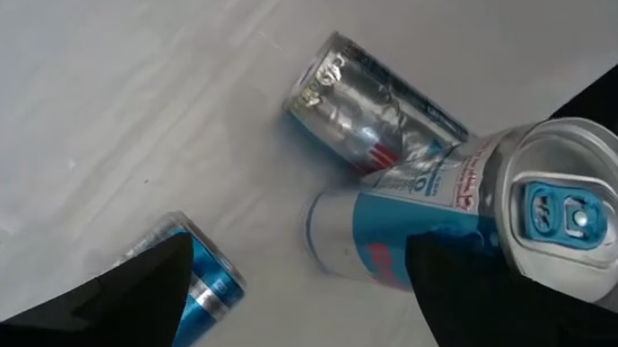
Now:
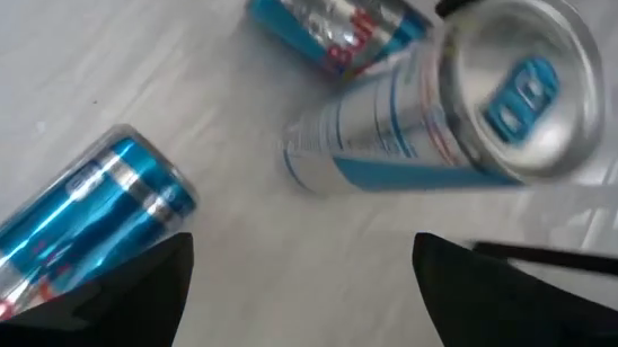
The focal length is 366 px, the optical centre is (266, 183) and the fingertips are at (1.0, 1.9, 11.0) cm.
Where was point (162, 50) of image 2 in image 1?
[209, 134]
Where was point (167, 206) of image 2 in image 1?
[215, 296]
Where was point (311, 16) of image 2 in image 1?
[344, 118]
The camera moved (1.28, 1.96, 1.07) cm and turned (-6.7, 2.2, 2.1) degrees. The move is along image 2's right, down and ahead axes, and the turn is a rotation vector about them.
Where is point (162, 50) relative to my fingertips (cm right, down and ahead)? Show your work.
In image 1: (209, 134)
Lens distortion: small
Without the rotation = (209, 134) rotated by (6.7, -2.2, -2.1) degrees = (190, 92)
Disparity in y = 92 - 50 = 42 px
Pixels from centre = 92 - 183 = -91 px
Depth = (focal length * move down - pixels from centre * move ahead) / disparity = (366 * 1.96 - (-91) * 1.07) / 42 = (717.36 - (-97.37)) / 42 = 814.73 / 42 = 19.4 cm
Right of the camera = (x - centre x) * depth / focal length = (162 - 266) * 19.4 / 366 = -5.5 cm
Down from the camera = (y - centre y) * depth / focal length = (50 - 183) * 19.4 / 366 = -7.0 cm
From the fingertips = (right, down, depth) - fingertips = (-5.5, -7.0, 19.4) - (1.0, 1.9, 11.0) = (-6.5, -8.9, 8.4) cm
Between the fingers? no
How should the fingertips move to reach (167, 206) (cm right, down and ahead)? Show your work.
In image 1: (215, 296)
Lens distortion: small
Without the rotation = (215, 296) rotated by (6.7, -2.2, -2.1) degrees = (206, 253)
Disparity in y = 253 - 206 = 47 px
Pixels from centre = 253 - 183 = 70 px
Depth = (focal length * move down - pixels from centre * move ahead) / disparity = (366 * 1.96 - 70 * 1.07) / 47 = (717.36 - 74.9) / 47 = 642.46 / 47 = 13.7 cm
Right of the camera = (x - centre x) * depth / focal length = (167 - 266) * 13.7 / 366 = -3.7 cm
Down from the camera = (y - centre y) * depth / focal length = (206 - 183) * 13.7 / 366 = 0.9 cm
From the fingertips = (right, down, depth) - fingertips = (-3.7, 0.9, 13.7) - (1.0, 1.9, 11.0) = (-4.7, -1.0, 2.7) cm
Between the fingers? no
